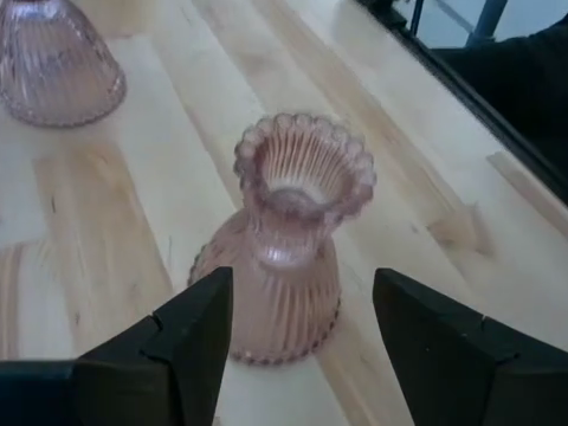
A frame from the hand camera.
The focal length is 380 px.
From the viewpoint of this photo, pixel (419, 342) is 8 centimetres away.
The straight-line distance between pixel (211, 218) and pixel (223, 159) is 4 centimetres.
The distance from the camera to pixel (223, 159) comes out to 21 centimetres.
Pixel (21, 337) lies at a distance from pixel (227, 271) of about 10 centimetres.
Looking through the camera, pixel (21, 337) is about 15 centimetres away.
Pixel (98, 30) sits 26 centimetres from the camera.
